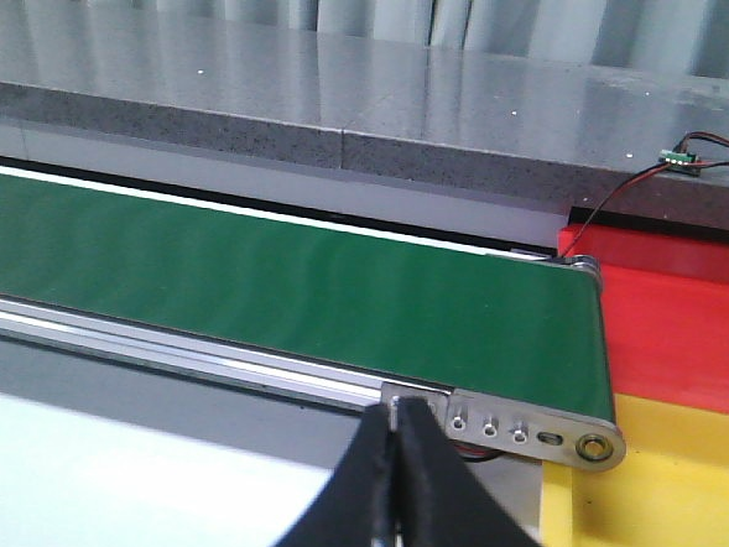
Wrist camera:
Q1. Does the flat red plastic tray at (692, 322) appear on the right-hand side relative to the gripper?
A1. yes

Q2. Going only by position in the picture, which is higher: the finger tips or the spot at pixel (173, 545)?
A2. the finger tips

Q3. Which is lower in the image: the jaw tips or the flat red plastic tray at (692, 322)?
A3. the jaw tips

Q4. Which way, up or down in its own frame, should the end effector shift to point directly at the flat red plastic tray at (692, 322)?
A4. down

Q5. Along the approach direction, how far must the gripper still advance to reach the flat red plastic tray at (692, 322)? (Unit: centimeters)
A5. 35.6 cm

